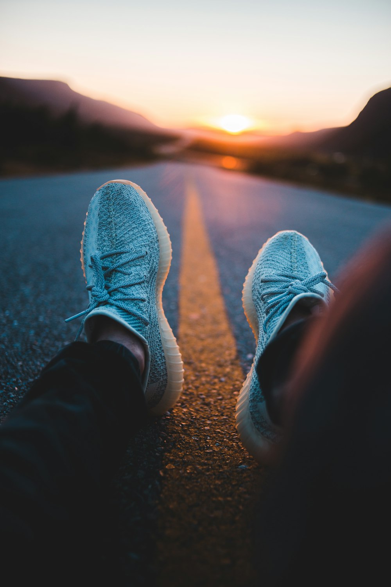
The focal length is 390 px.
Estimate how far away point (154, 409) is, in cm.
34.1
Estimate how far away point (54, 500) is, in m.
0.212
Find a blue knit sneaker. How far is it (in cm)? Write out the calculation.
Position in the image: (131, 281)
Edges: (108, 181), (163, 412)
Apparent size = sqrt((163 - 108)^2 + (412 - 181)^2) = 237 px
Actual size ≈ 26.0 cm
Depth = focal length * actual size / apparent size = 390 * 26.0 / 237 = 42.8 cm
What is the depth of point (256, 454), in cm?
29.7
